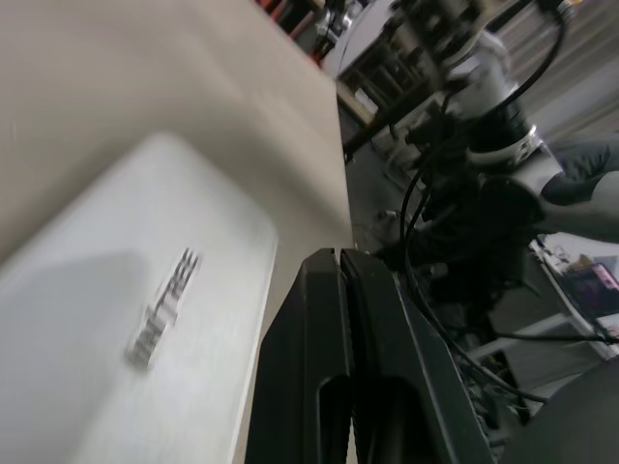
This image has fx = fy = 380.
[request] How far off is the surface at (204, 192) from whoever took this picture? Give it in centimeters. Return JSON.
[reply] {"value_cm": 20.0}
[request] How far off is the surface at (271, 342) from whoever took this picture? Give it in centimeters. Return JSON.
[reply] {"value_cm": 6.6}
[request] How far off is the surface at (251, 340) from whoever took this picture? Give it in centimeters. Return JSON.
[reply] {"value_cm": 17.4}
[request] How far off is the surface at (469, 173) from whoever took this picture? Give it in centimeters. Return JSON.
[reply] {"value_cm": 42.3}
